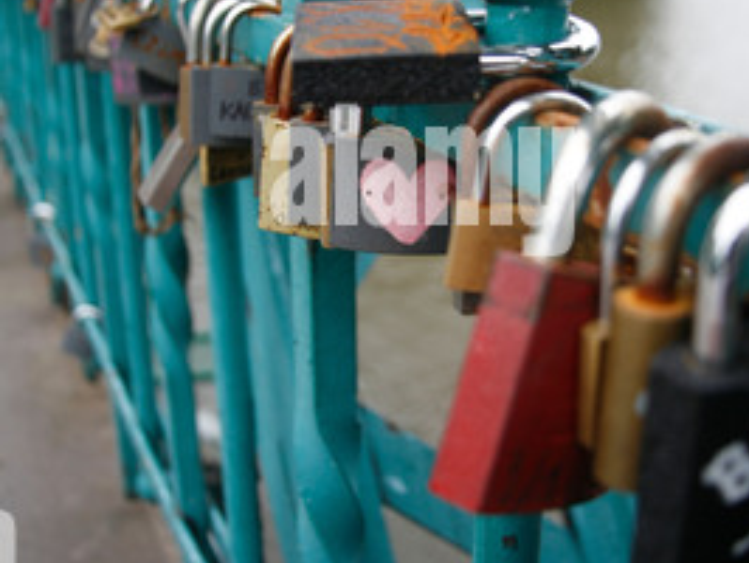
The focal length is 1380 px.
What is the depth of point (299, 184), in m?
0.389
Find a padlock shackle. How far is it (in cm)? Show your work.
Pixel: (632, 204)
Opposite edges: (601, 316), (671, 128)
Apparent span = √((671 - 601)² + (316 - 128)²) = 201 px
True span ≈ 4.0 cm
Depth = focal length · true span / apparent span = 1380 · 4.0 / 201 = 27.5 cm
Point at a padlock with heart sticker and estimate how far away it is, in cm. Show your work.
Pixel: (387, 190)
Opposite edges: (333, 111), (429, 254)
Apparent span = √((429 - 333)² + (254 - 111)²) = 172 px
True span ≈ 4.5 cm
Depth = focal length · true span / apparent span = 1380 · 4.5 / 172 = 36.1 cm
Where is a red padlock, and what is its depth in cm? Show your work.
Pixel: (536, 344)
Opposite edges: (485, 508), (609, 97)
Apparent span = √((609 - 485)² + (508 - 97)²) = 429 px
True span ≈ 8.7 cm
Depth = focal length · true span / apparent span = 1380 · 8.7 / 429 = 28.0 cm
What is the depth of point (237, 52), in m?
0.492
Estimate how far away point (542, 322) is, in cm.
27.3
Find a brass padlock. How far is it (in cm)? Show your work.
Pixel: (657, 299)
Opposite edges: (598, 479), (710, 136)
Apparent span = √((710 - 598)² + (479 - 136)²) = 361 px
True span ≈ 7.0 cm
Depth = focal length · true span / apparent span = 1380 · 7.0 / 361 = 26.8 cm
